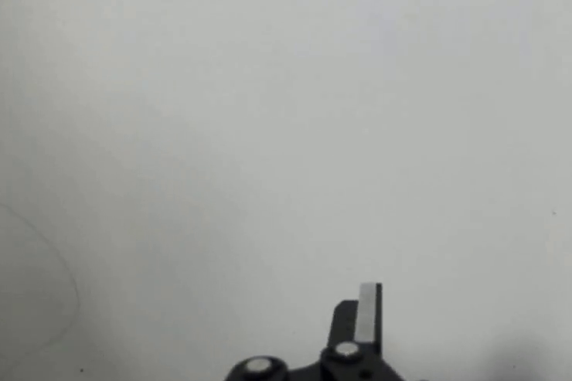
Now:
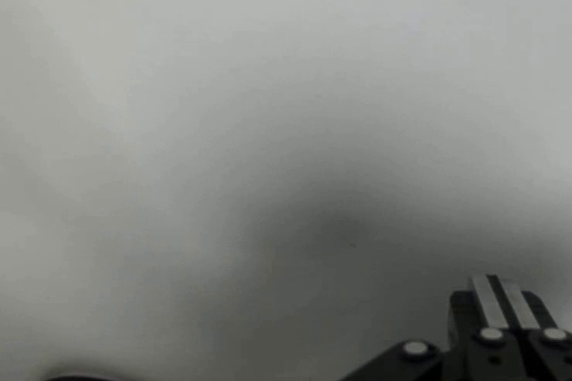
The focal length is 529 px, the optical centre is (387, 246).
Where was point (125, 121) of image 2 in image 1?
[383, 146]
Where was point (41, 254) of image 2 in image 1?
[299, 287]
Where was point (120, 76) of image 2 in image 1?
[385, 108]
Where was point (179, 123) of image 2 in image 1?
[424, 136]
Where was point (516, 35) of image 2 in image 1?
out of view
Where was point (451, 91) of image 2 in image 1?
out of view
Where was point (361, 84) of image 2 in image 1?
[563, 69]
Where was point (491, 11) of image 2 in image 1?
out of view
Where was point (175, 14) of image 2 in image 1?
[430, 50]
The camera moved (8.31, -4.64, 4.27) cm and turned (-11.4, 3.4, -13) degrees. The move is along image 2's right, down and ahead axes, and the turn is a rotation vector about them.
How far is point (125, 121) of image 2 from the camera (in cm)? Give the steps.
In image 1: (383, 146)
Lens distortion: small
Corrected for the turn = (383, 146) rotated by (11.4, -3.4, 13) degrees = (387, 30)
Disparity in x = 387 - 125 = 262 px
Pixels from centre = 387 - 387 = 0 px
Depth = (focal length × move right - pixels from centre × move ahead) / disparity = (529 × 8.31 - 0 × 4.27) / 262 = (4395.99 - 0) / 262 = 4395.99 / 262 = 16.8 cm
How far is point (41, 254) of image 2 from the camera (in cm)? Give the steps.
In image 1: (299, 287)
Lens distortion: small
Corrected for the turn = (299, 287) rotated by (11.4, -3.4, 13) degrees = (271, 157)
Disparity in x = 271 - 41 = 230 px
Pixels from centre = 271 - 387 = -116 px
Depth = (focal length × move right - pixels from centre × move ahead) / disparity = (529 × 8.31 - (-116) × 4.27) / 230 = (4395.99 - (-495.32)) / 230 = 4891.31 / 230 = 21.3 cm
